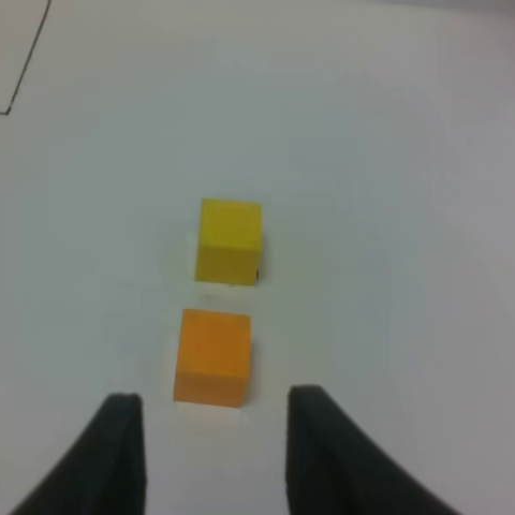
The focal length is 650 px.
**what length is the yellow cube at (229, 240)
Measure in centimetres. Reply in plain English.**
Maybe 6 cm.

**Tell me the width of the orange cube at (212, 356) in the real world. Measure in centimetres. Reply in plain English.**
Something like 4 cm.

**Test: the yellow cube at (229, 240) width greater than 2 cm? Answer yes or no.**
yes

